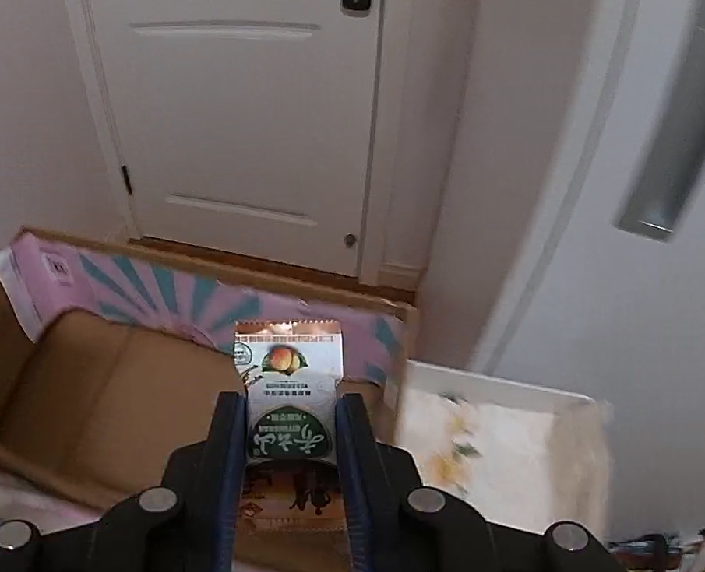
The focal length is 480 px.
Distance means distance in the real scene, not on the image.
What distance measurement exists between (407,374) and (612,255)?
0.529 feet

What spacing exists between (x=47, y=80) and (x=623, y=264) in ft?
4.179

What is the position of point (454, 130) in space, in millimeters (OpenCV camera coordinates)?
(247, -363, 1070)

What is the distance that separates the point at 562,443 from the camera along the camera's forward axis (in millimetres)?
332

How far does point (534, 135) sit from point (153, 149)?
1.221 meters

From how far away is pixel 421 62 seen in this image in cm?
96.1

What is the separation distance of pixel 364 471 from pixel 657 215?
0.876 ft

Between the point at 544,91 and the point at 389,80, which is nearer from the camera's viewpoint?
the point at 544,91

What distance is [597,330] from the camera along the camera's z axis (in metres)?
0.336

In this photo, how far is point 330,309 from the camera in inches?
11.96

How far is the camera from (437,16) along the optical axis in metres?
0.877

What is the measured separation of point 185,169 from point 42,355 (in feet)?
3.466

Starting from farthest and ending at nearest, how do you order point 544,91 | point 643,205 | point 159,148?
point 159,148, point 544,91, point 643,205

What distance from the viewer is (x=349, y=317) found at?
30.6 cm

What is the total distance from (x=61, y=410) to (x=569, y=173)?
39.8 centimetres

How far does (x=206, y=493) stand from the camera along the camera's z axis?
76 millimetres

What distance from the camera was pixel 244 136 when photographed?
1185 mm

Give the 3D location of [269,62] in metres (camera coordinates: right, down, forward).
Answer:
(-0.182, -0.524, 1.022)

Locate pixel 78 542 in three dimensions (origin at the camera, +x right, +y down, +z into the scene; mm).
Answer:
(-45, 44, 63)

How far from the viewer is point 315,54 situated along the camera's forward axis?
987 millimetres

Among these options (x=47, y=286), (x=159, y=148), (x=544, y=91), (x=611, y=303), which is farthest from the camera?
(x=159, y=148)

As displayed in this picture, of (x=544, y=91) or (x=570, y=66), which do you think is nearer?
(x=570, y=66)
